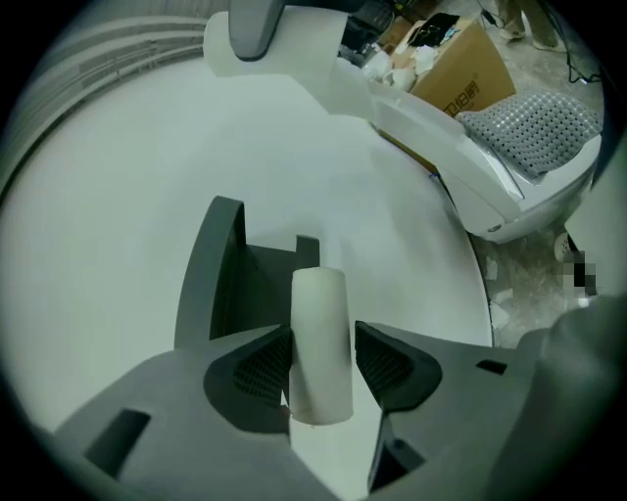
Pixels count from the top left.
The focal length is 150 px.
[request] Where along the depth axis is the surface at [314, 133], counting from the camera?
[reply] roughly 11.9 inches
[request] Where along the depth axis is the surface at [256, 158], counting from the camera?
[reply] roughly 9.0 inches
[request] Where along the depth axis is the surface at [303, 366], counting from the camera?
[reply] roughly 3.1 inches
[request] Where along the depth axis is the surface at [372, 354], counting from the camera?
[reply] roughly 2.7 inches
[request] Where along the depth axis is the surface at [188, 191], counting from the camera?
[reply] roughly 6.7 inches
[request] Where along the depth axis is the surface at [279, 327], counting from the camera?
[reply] roughly 3.3 inches
